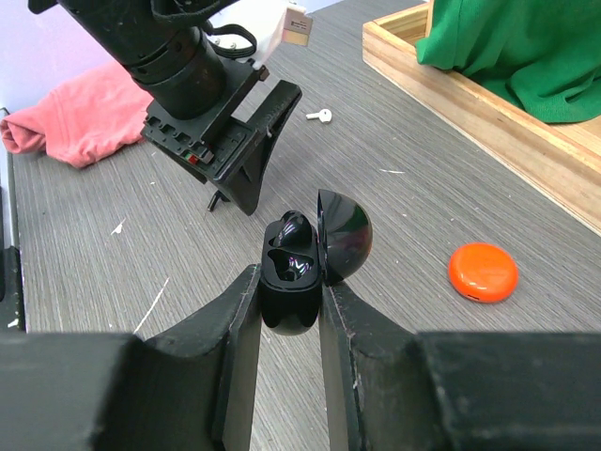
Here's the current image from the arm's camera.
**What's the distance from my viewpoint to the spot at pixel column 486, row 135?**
37.6 cm

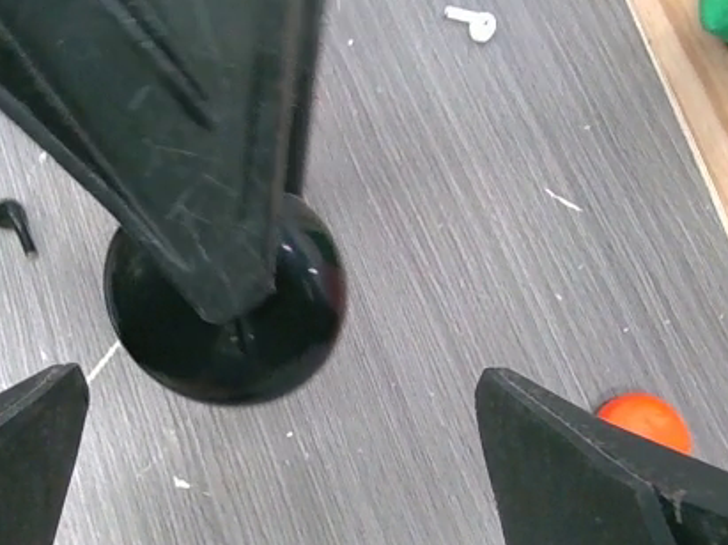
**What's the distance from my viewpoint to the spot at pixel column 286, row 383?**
13.4 cm

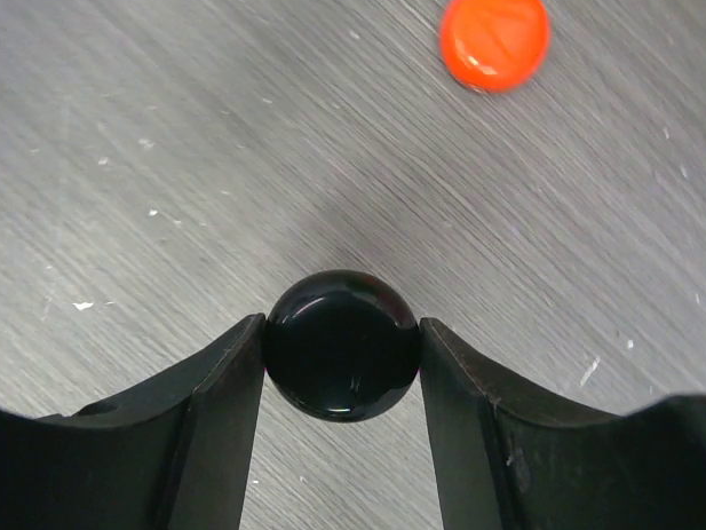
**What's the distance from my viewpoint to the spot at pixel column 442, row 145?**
22.2 cm

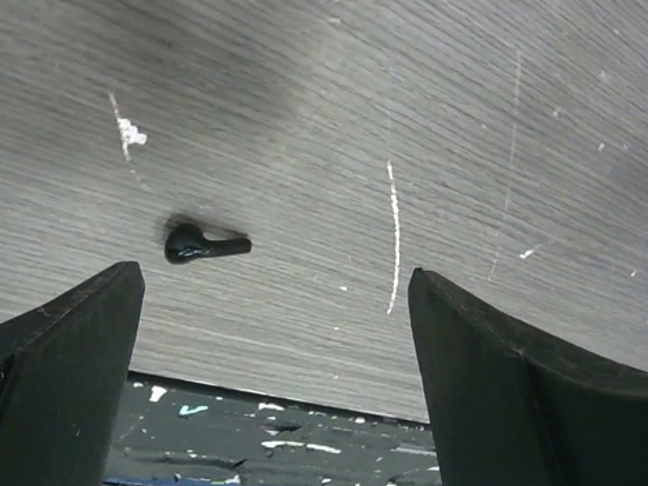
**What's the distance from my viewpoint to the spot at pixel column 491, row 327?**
10.3 cm

